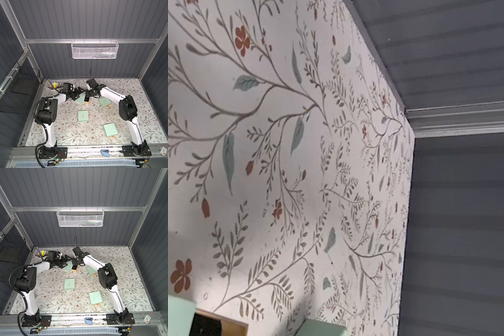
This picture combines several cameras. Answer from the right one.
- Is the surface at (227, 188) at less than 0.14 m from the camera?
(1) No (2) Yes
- 1
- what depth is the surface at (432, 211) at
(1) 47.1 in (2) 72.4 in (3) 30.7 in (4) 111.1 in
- 3
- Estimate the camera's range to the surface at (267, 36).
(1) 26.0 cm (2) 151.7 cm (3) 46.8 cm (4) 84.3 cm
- 1
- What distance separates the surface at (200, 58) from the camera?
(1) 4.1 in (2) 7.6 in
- 2
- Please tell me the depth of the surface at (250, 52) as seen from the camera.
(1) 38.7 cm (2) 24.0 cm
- 2
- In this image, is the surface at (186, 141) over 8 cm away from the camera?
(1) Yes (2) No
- 1
